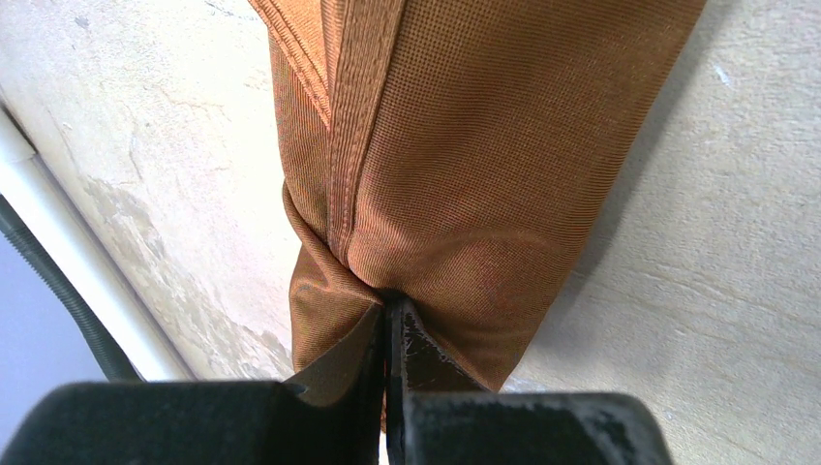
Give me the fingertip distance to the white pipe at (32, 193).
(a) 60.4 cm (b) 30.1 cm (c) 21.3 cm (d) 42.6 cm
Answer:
b
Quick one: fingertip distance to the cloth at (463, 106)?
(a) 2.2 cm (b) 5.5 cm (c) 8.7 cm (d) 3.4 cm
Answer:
c
